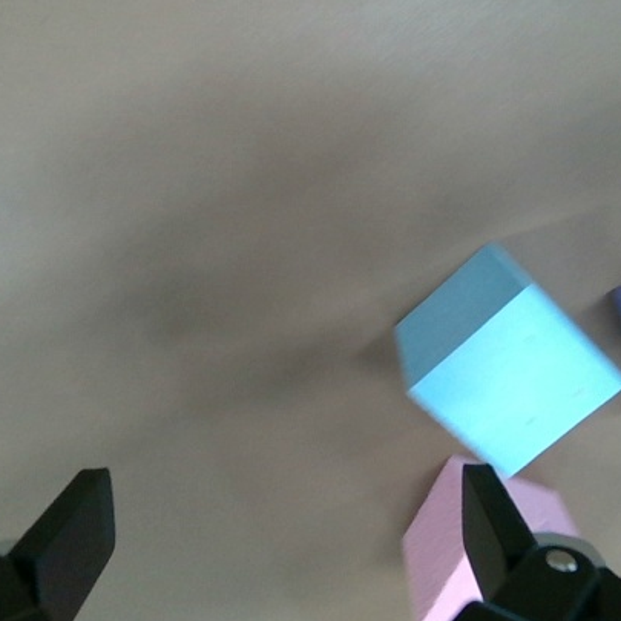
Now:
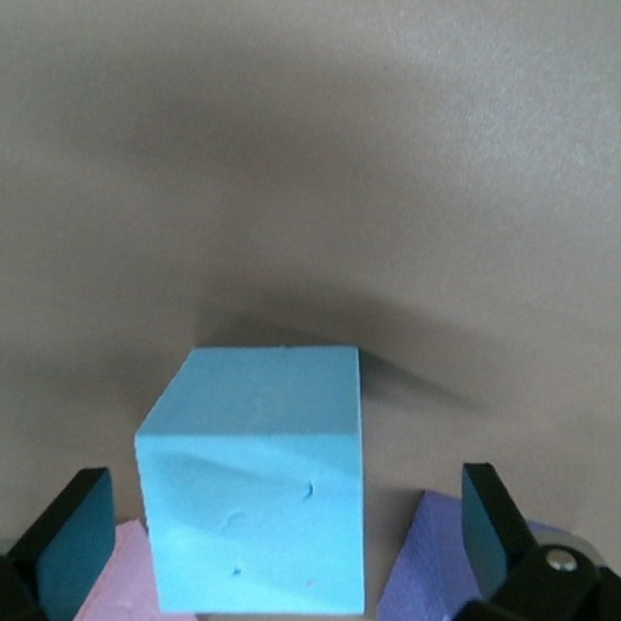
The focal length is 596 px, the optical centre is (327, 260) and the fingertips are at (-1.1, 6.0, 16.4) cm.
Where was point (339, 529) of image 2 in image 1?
[568, 347]
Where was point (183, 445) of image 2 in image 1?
[437, 373]
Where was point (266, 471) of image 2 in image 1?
[494, 348]
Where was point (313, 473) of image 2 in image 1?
[523, 327]
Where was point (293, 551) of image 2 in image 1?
[552, 381]
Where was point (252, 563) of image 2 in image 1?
[534, 408]
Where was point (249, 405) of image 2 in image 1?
[455, 324]
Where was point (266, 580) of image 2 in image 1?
[550, 411]
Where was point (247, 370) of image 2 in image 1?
[437, 308]
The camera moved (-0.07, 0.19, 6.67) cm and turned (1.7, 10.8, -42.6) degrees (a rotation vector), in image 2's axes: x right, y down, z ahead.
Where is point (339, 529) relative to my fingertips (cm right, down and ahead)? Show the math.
Match in image 1: (568, 347)
Lens distortion: small
Without the rotation = (568, 347) rotated by (-1.7, -10.8, 42.6) degrees = (334, 456)
Disparity in y = 456 - 529 = -73 px
Pixels from centre = 456 - 260 = 196 px
Depth = (focal length * move down - pixels from centre * move ahead) / disparity = (596 * 0.19 - 196 * 6.67) / (-73) = (113.24 - 1307.32) / (-73) = -1194.08 / (-73) = 16.4 cm
Right of the camera = (x - centre x) * depth / focal length = (339 - 327) * 16.4 / 596 = 0.3 cm
Down from the camera = (y - centre y) * depth / focal length = (529 - 260) * 16.4 / 596 = 7.4 cm
Offset = (right, down, depth) - fingertips = (0.3, 7.4, 16.4) - (-1.1, 6.0, 16.4) = (1.4, 1.4, 0.0) cm
Is that point where the fingertips would close? maybe
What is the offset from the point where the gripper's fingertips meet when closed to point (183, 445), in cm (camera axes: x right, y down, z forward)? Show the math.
Match in image 1: (437, 373)
Lens distortion: small
Without the rotation = (437, 373) rotated by (-1.7, -10.8, 42.6) degrees = (222, 394)
Disparity in y = 394 - 445 = -51 px
Pixels from centre = 394 - 260 = 134 px
Depth = (focal length * move down - pixels from centre * move ahead) / disparity = (596 * 0.19 - 134 * 6.67) / (-51) = (113.24 - 893.78) / (-51) = -780.54 / (-51) = 15.3 cm
Right of the camera = (x - centre x) * depth / focal length = (183 - 327) * 15.3 / 596 = -3.7 cm
Down from the camera = (y - centre y) * depth / focal length = (445 - 260) * 15.3 / 596 = 4.7 cm
Offset = (right, down, depth) - fingertips = (-3.7, 4.7, 15.3) - (-1.1, 6.0, 16.4) = (-2.6, -1.3, -1.1) cm
Is that point where the fingertips would close? maybe
